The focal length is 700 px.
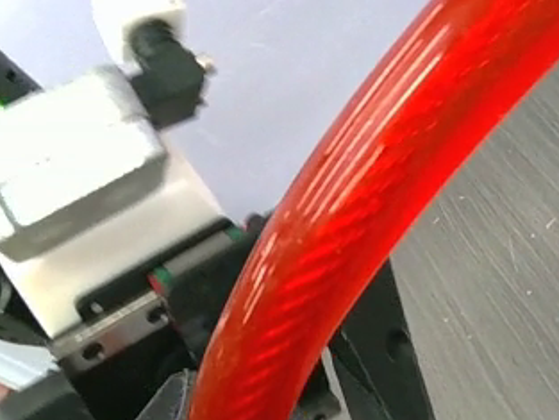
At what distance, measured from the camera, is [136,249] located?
0.198 metres

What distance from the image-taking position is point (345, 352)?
192mm

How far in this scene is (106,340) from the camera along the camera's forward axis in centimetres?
18.8

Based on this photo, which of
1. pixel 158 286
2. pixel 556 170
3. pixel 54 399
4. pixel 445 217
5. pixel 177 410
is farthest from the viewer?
pixel 445 217

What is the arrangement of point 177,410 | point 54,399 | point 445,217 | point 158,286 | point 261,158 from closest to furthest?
point 177,410, point 54,399, point 158,286, point 445,217, point 261,158

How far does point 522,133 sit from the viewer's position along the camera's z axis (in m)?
0.695

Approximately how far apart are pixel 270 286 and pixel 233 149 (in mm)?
790

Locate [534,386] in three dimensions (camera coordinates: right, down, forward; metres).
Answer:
(0.195, 0.135, 0.534)

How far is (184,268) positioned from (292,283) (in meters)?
0.117

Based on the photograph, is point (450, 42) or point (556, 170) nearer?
point (450, 42)

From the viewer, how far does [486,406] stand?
54.7 cm

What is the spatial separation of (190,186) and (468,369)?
1.432ft

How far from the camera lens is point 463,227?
26.32 inches

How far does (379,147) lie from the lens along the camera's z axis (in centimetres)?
7.1

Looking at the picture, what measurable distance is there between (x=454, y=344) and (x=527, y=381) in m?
0.075

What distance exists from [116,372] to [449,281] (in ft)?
1.615

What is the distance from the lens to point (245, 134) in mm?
855

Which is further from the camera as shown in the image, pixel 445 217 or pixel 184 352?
pixel 445 217

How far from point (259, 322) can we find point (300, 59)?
75.9cm

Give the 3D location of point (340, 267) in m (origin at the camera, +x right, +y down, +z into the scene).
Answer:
(0.006, 0.006, 0.075)

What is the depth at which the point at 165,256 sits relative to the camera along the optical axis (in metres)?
0.196

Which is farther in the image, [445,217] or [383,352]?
[445,217]

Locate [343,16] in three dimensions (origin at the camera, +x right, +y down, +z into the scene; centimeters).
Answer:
(6.8, -20.6, 79.9)
